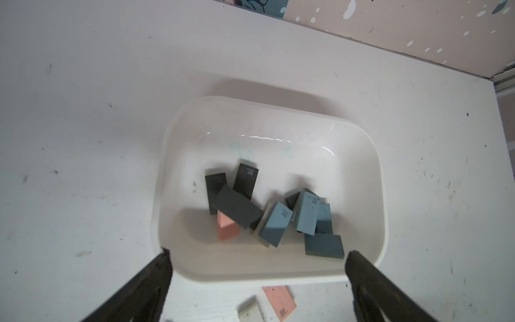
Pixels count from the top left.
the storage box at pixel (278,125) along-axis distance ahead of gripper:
6.1 inches.
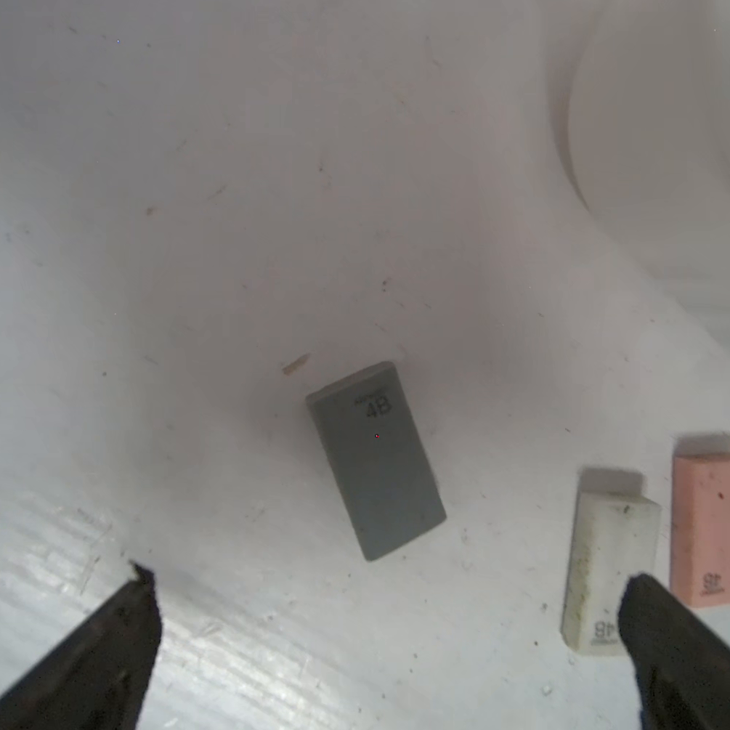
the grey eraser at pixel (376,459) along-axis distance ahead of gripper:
1.5 inches.
